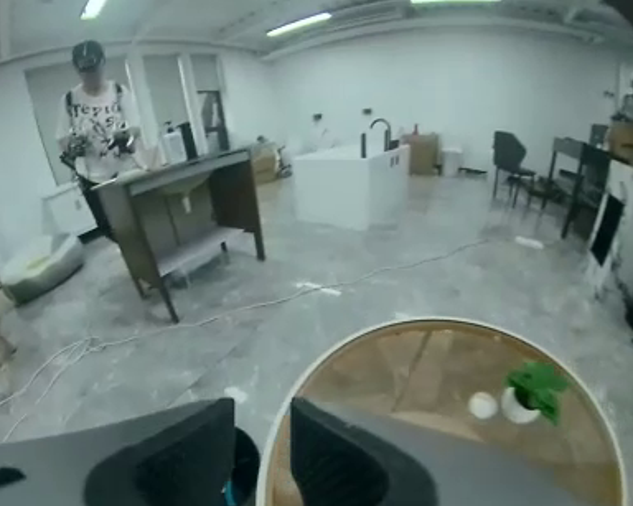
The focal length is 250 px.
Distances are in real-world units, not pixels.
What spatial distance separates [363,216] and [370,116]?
11.182 feet

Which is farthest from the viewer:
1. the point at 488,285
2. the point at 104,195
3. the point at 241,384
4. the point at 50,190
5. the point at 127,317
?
the point at 50,190

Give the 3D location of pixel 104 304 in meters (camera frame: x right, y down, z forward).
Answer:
(-1.353, 0.308, 1.214)

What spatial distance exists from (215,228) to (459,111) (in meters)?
4.204

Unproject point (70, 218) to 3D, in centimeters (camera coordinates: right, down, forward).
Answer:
(-281.9, -50.1, 203.4)

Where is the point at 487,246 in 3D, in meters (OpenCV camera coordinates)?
(1.260, -0.070, 1.734)

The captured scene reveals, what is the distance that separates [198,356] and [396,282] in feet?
3.522

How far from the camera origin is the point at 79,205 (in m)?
2.117

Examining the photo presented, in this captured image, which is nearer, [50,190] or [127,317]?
[127,317]

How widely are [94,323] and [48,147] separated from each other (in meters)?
2.825

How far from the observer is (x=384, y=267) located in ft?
4.948

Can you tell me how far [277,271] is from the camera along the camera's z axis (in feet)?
4.959

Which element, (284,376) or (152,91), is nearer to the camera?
(284,376)

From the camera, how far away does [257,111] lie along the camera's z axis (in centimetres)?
485.7

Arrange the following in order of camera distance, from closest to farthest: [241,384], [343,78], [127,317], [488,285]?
[241,384]
[127,317]
[488,285]
[343,78]

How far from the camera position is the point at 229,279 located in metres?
1.441

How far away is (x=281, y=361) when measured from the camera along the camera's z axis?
903mm

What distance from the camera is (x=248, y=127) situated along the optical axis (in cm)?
473.6

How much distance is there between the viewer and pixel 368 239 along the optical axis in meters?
1.870

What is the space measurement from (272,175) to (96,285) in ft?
10.483

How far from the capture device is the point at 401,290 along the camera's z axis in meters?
1.302

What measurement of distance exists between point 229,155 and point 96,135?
796mm

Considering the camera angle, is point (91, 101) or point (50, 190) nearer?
point (91, 101)
